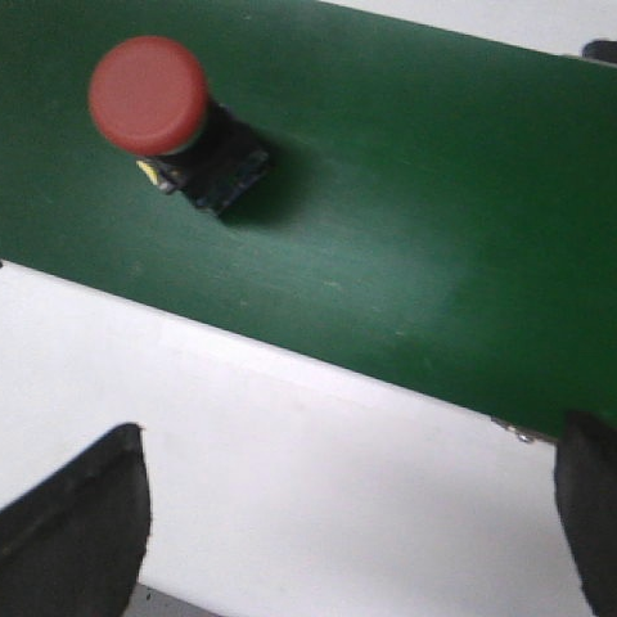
What is the distance that the fingertips are from the red button? Tell me briefly. -> Approximately 5.2 inches.
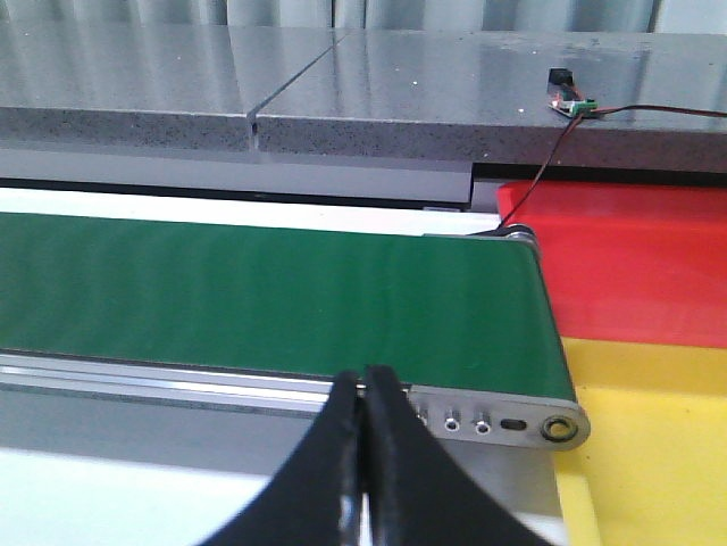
What is the distance that the fingertips are from the yellow plastic tray near x=644, y=482? Tell me briefly. -> Approximately 9.5 inches.
